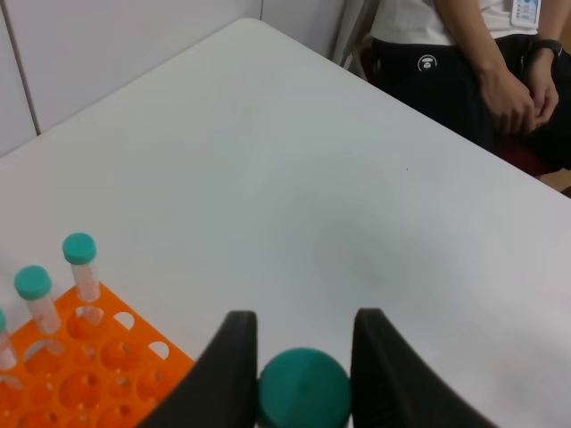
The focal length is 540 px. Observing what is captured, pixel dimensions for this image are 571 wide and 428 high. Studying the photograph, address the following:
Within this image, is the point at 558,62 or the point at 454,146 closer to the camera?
the point at 454,146

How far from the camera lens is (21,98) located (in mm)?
505

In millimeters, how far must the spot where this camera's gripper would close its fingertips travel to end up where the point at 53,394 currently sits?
315

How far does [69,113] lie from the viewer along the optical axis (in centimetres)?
56.8

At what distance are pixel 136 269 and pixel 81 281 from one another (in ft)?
0.334

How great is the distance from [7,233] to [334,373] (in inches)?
17.81

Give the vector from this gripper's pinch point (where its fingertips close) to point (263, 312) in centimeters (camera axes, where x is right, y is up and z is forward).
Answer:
(-2.7, -5.5, 35.7)

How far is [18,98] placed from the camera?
501mm

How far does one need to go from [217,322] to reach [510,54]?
2.814 ft

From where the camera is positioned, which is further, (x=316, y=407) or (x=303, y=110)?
(x=303, y=110)

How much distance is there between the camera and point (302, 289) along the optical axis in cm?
50.2

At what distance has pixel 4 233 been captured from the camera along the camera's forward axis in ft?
1.580

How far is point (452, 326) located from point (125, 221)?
1.056 ft

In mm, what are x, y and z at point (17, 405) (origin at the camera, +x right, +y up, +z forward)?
(-184, -127, 368)

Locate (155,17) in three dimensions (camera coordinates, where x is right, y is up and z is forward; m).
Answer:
(-0.143, 0.211, 0.579)

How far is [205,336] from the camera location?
1.501ft

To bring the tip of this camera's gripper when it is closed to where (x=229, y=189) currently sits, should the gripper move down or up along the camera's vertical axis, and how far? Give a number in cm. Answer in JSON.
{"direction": "up", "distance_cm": 5.8}

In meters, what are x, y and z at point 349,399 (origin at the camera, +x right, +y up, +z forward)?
(0.012, -0.037, 0.109)

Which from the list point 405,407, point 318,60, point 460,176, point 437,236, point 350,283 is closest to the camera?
point 405,407

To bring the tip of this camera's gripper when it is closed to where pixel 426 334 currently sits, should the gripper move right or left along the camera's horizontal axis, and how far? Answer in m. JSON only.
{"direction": "right", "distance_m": 0.121}

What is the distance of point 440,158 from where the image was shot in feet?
2.121

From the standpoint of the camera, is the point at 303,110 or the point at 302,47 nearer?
the point at 303,110

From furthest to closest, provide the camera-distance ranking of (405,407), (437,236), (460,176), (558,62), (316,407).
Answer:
(558,62), (460,176), (437,236), (316,407), (405,407)

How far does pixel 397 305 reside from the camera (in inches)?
20.11

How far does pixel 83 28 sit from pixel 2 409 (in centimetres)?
33.6

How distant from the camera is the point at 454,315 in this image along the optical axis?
1.693ft

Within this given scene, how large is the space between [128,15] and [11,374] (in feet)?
1.168
